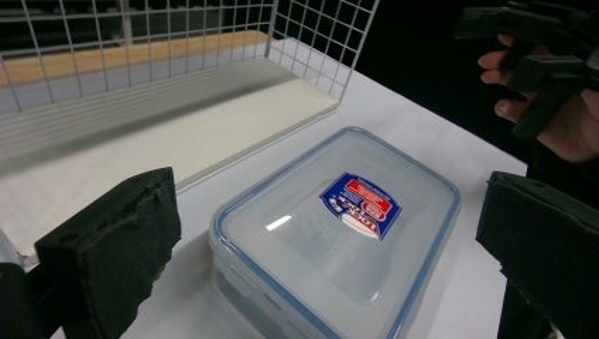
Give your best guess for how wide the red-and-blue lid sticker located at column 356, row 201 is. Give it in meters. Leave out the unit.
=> 0.051
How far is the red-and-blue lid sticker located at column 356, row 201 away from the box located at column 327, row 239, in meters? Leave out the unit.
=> 0.045
